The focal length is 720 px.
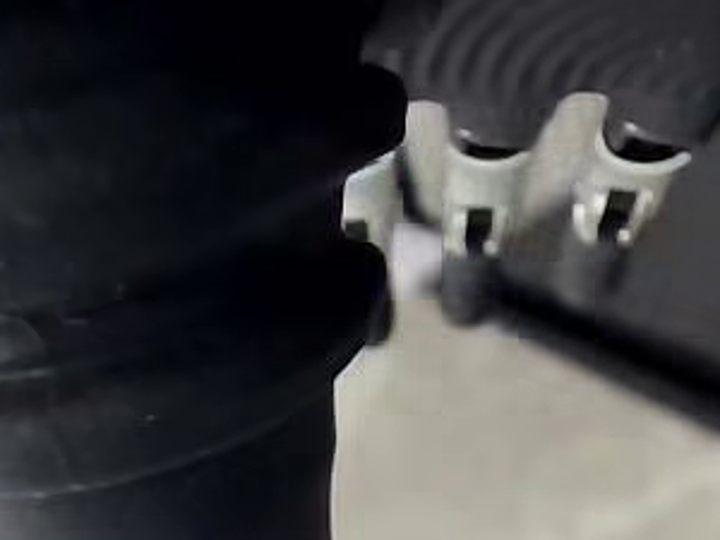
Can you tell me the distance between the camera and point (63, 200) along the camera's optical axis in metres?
0.047

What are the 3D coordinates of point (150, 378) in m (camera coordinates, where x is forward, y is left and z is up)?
(0.052, 0.015, -0.008)

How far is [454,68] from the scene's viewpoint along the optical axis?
4.80 inches

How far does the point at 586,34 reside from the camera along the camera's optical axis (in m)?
0.119

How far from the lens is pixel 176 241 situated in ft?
0.170

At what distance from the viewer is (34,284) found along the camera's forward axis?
49mm

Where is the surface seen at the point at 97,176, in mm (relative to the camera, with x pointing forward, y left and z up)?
(48, 16, 5)

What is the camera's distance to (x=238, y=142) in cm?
5.3

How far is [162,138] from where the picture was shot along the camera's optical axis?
0.049m

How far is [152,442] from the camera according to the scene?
0.053 meters

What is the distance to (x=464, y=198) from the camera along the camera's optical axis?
0.175m

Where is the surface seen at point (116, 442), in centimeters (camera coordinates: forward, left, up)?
(5.2, 1.7, -1.2)
